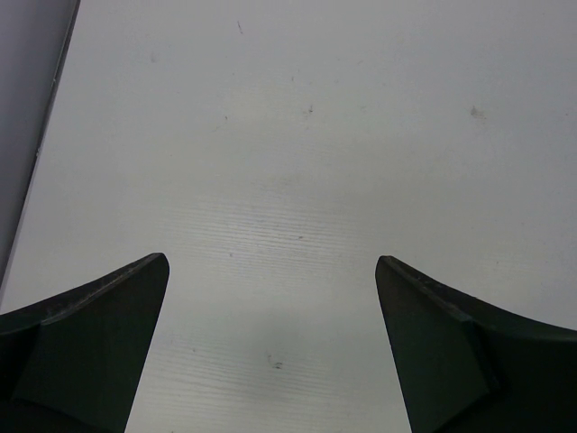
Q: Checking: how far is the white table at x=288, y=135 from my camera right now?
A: I'd estimate 0.39 m.
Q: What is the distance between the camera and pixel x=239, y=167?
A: 0.38 m or so.
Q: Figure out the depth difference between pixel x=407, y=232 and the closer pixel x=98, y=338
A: Close to 0.28 m.
